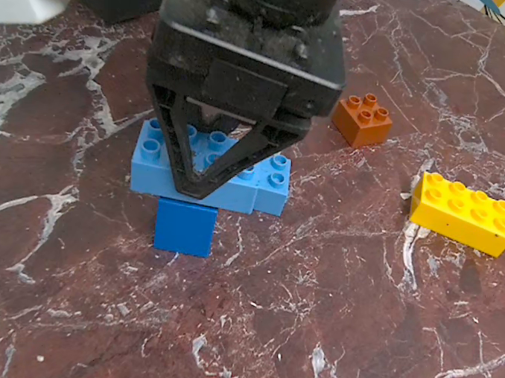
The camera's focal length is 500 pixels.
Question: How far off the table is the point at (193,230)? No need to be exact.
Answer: 17 mm

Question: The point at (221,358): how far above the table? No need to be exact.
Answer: 0 mm

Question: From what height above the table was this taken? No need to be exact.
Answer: 235 mm

